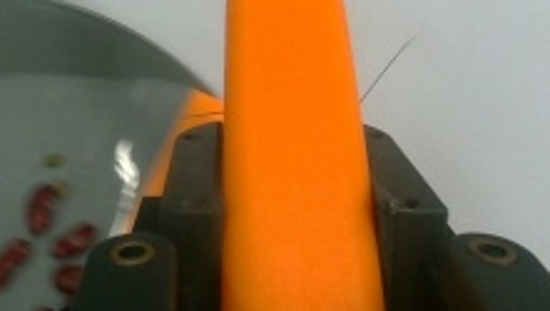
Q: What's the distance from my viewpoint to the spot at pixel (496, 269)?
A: Roughly 7.0 centimeters.
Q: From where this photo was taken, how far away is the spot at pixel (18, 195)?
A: Roughly 18.2 centimeters.
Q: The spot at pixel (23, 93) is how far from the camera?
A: Roughly 20.2 centimeters.
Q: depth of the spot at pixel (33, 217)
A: Roughly 17.9 centimeters.
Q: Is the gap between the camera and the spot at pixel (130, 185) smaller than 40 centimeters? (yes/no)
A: Yes.
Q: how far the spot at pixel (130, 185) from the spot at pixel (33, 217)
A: Roughly 3.4 centimeters.
